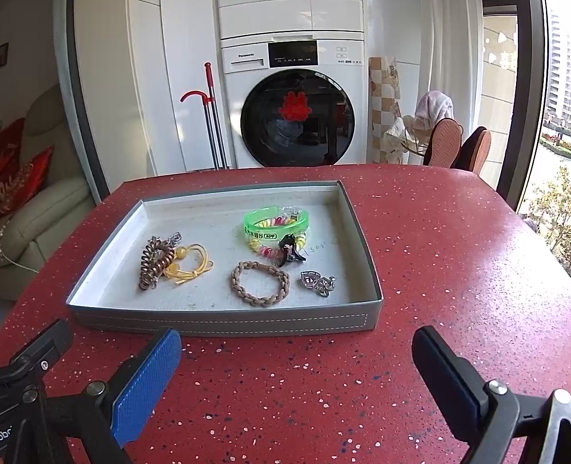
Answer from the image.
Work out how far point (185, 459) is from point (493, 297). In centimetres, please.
Around 30.0cm, point to point.
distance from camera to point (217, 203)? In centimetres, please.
Point (217, 203) sits about 37.1cm away.
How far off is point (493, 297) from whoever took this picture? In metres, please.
About 0.210m from the camera.
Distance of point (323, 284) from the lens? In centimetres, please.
Somewhere near 23.9cm.
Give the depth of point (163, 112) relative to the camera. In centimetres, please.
It's roughly 102.7cm from the lens.
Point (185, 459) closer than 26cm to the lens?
Yes
